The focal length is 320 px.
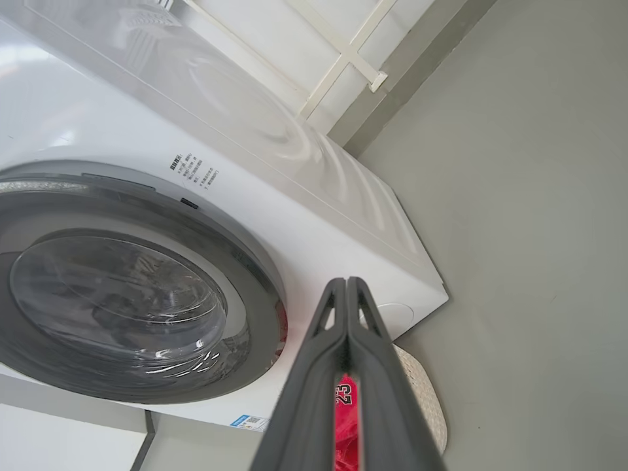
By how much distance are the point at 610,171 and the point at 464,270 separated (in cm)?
27.6

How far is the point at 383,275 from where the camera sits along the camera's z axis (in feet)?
1.698

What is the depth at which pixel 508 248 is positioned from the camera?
1.809 ft

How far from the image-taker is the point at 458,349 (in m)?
0.533

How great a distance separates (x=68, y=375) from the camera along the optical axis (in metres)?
0.574

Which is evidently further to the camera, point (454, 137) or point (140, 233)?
point (454, 137)

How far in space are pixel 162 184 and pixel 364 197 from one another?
0.388 metres

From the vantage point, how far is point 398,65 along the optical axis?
1.209m

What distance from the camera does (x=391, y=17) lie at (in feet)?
4.204

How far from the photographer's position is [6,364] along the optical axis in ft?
1.715

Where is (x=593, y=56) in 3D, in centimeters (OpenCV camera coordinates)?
(54.1, -35.0, 59.9)

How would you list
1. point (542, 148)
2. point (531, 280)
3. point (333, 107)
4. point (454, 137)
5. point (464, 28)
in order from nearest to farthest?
point (531, 280) → point (542, 148) → point (454, 137) → point (464, 28) → point (333, 107)

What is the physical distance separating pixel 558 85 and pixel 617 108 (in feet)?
0.527

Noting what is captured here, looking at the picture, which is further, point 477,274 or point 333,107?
point 333,107

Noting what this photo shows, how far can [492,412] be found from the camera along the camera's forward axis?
438 millimetres

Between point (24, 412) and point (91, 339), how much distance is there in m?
1.612

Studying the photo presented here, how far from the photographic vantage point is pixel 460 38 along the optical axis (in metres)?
1.063

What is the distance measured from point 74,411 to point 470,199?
7.073ft

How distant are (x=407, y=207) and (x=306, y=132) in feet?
1.076

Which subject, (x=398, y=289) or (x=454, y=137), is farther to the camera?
(x=454, y=137)

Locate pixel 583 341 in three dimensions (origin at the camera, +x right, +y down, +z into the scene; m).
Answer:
(0.358, 0.141, 0.390)

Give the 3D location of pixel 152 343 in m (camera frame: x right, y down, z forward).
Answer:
(-0.311, 0.207, 0.621)

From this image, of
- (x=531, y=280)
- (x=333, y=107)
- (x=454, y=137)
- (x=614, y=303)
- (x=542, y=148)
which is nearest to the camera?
(x=614, y=303)
